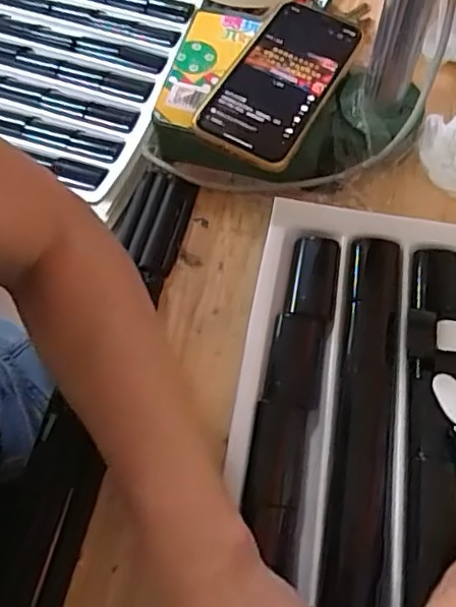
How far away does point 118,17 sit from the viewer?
31.31 inches

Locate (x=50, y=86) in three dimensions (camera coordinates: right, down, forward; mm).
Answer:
(-221, -278, 763)

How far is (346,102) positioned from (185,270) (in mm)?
173

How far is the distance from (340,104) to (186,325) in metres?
0.196

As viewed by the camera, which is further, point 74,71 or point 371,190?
point 74,71

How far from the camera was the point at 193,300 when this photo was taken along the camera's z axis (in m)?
0.439

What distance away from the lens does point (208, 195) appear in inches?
18.31

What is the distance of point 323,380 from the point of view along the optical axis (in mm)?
404

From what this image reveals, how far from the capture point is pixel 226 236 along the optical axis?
1.481 feet

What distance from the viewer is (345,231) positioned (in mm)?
427

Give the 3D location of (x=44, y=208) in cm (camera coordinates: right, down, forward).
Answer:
(-9.2, -5.2, 32.0)

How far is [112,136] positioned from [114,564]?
1.627 ft

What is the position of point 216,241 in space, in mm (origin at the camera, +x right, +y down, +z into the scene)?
(-7, -49, 450)

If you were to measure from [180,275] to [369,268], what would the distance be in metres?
0.135

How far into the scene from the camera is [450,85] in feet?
1.618

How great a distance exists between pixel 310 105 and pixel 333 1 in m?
0.177

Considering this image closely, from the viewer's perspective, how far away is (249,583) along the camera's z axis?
0.314 meters

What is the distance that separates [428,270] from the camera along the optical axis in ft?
1.385

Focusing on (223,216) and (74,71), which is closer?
(223,216)

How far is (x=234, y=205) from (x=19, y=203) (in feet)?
0.622
